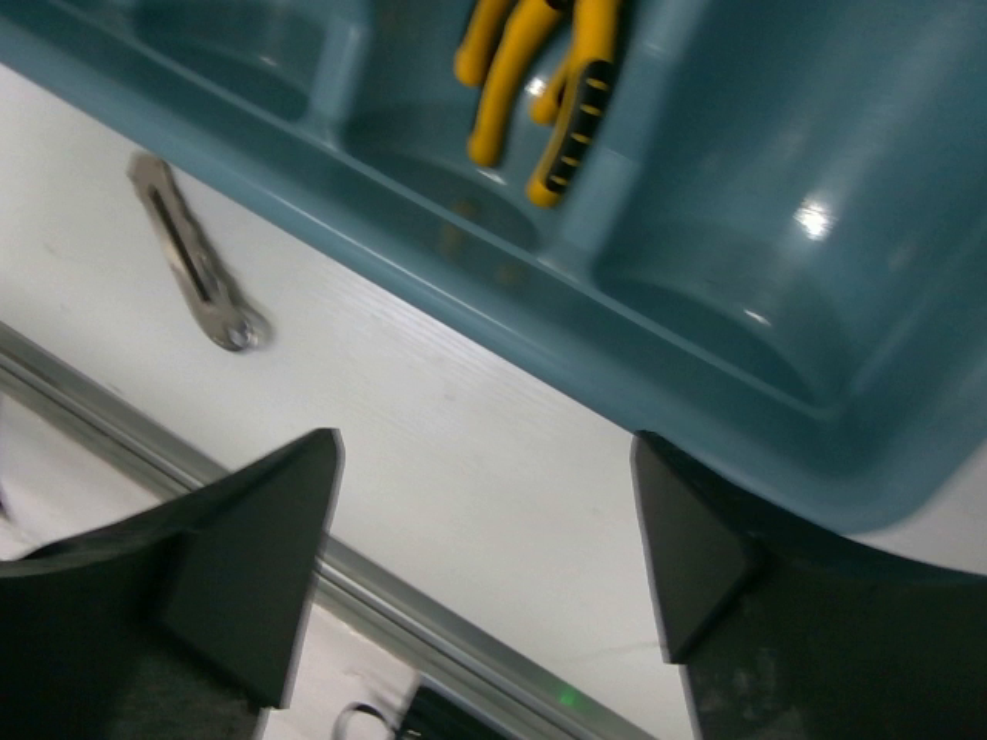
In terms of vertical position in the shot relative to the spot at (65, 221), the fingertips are further down.
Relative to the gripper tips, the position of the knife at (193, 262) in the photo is higher.
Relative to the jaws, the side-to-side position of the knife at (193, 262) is 18cm left.
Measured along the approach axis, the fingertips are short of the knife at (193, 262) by 20cm.
